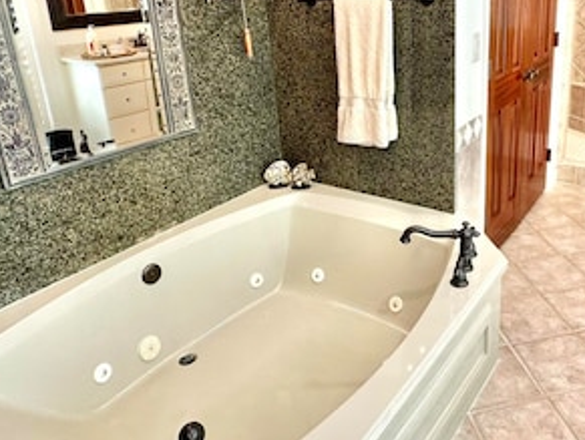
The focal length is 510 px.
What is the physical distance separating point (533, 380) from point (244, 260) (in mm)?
1291

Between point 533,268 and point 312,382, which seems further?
point 533,268

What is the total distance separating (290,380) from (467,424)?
2.13 feet

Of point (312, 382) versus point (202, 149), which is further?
point (202, 149)

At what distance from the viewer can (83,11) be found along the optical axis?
183 centimetres

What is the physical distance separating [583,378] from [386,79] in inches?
55.9

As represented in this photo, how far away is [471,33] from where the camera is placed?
194 cm

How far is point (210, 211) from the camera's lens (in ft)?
7.97

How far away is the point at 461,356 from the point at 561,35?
242cm

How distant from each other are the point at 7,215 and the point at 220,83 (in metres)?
0.96

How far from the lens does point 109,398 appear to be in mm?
1998

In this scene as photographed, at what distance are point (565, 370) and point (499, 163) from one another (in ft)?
3.51

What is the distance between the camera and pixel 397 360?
145 cm

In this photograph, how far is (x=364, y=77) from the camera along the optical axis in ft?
6.90

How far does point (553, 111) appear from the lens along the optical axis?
3.16 meters

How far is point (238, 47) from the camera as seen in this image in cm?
234

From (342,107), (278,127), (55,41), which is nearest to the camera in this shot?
(55,41)

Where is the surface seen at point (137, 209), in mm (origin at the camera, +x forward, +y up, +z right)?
(2181, 61, -583)

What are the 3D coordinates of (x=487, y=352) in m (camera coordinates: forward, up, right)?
(1.90, -0.49, 0.75)

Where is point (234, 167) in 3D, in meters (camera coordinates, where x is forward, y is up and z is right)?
(2.51, 0.27, -0.25)

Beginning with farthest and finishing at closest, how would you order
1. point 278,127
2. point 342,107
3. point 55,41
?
1. point 278,127
2. point 342,107
3. point 55,41

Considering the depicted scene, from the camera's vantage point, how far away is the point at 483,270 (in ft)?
5.78
